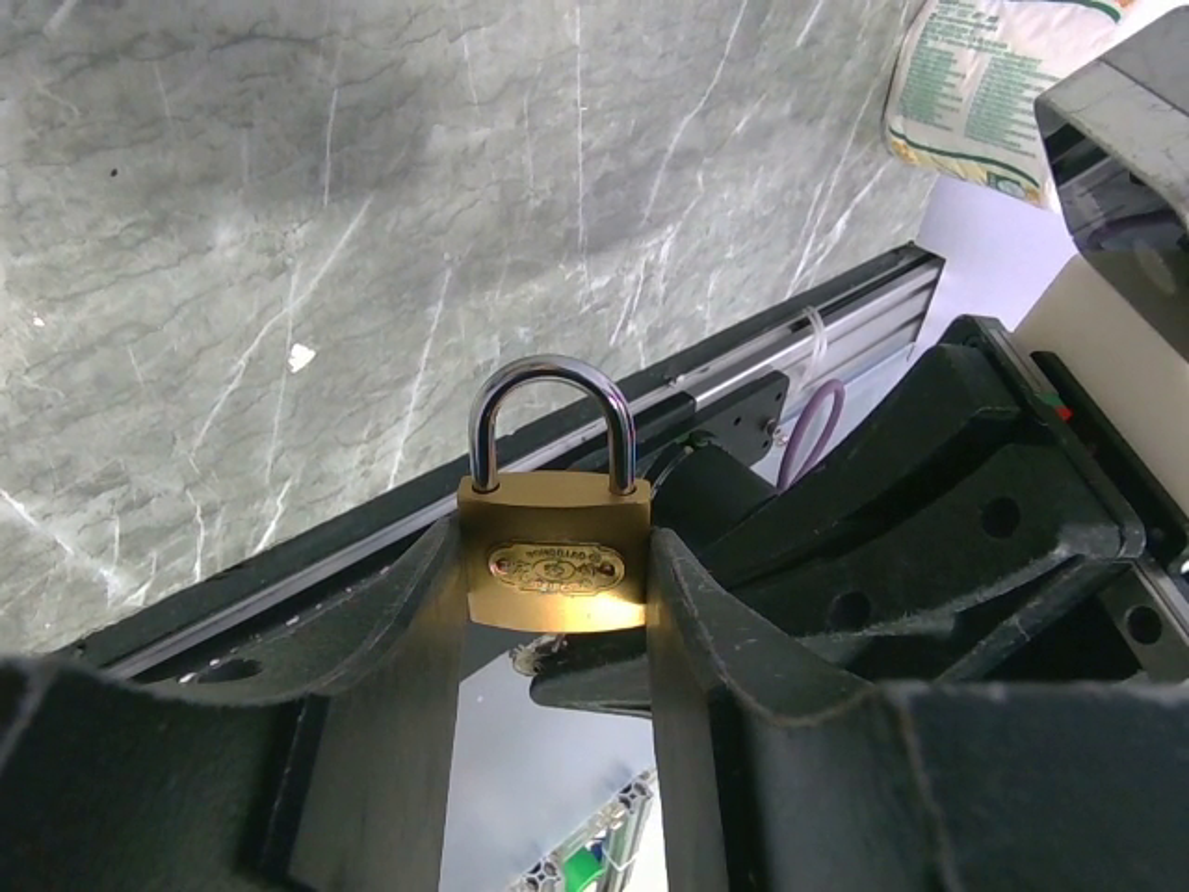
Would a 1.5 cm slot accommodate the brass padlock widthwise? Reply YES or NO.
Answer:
NO.
